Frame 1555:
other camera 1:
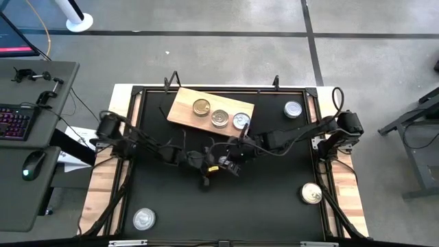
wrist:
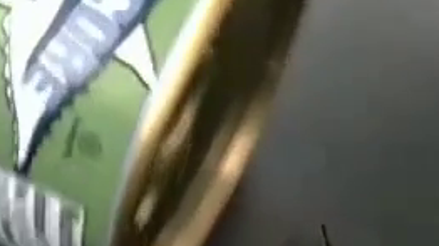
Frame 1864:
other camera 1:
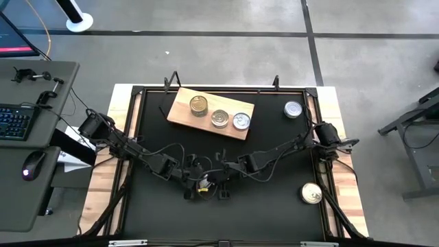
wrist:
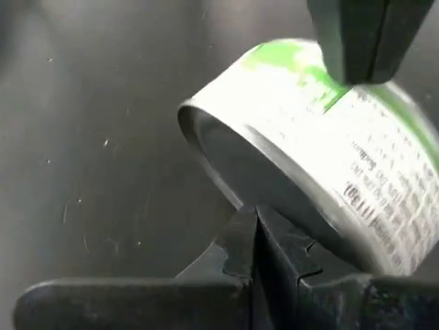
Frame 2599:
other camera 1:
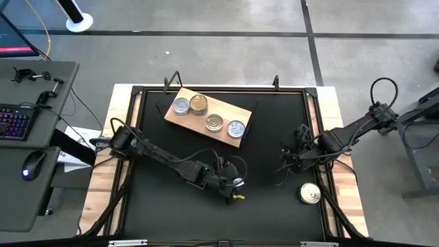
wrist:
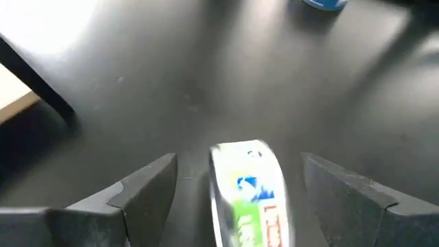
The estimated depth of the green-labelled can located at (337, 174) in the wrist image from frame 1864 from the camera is 72 mm.
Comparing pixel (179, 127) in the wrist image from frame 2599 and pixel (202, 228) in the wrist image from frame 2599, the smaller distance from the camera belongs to pixel (202, 228) in the wrist image from frame 2599.
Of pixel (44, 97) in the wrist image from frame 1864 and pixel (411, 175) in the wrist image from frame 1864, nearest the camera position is pixel (411, 175) in the wrist image from frame 1864.
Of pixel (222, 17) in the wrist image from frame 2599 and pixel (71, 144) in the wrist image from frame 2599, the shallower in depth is pixel (71, 144) in the wrist image from frame 2599.
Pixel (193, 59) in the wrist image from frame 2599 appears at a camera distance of 239 mm.
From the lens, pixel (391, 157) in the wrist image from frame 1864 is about 76 mm away.
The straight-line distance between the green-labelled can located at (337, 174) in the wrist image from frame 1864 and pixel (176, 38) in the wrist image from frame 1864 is 136 mm.
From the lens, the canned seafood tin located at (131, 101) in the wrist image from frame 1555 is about 79 mm away.
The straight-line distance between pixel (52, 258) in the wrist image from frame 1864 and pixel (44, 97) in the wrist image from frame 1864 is 86 mm.
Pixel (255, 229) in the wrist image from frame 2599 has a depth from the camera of 109 mm.
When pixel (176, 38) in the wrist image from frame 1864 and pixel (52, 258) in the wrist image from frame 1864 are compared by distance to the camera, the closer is pixel (52, 258) in the wrist image from frame 1864.
